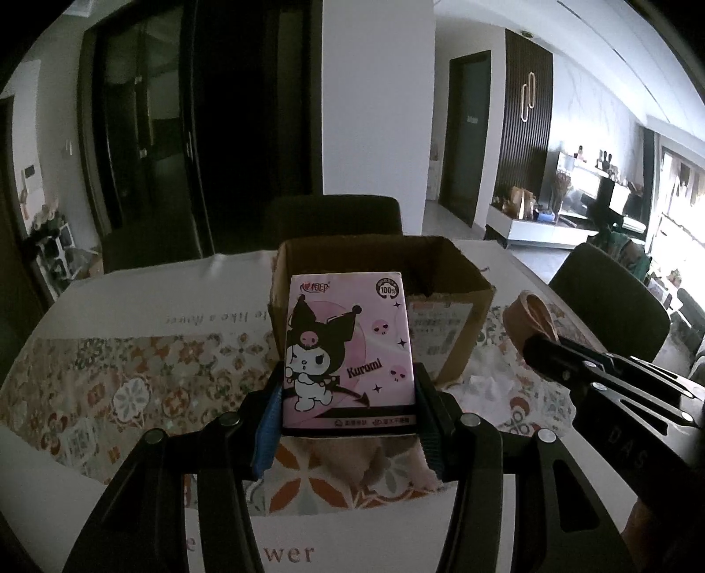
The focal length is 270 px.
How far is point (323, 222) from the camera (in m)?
0.684
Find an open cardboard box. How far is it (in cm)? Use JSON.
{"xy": [445, 265], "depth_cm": 37.0}
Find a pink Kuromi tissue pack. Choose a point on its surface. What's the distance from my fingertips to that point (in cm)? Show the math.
Where the fingertips would meet: at (348, 370), depth ≈ 13.1 cm
Pink Kuromi tissue pack: at (348, 353), depth ≈ 10.4 cm
Forward = object depth − fingertip depth = 10.4 − 13.1 = -2.7 cm
Right of the fingertips ≈ 0.0 cm
Down from the fingertips ≈ -1.4 cm
Straight-line distance = √(forward² + right² + down²) = √((-2.7)² + 0.0² + (-1.4)²) = 3.0 cm
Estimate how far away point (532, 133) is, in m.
1.870
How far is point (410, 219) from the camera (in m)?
1.555
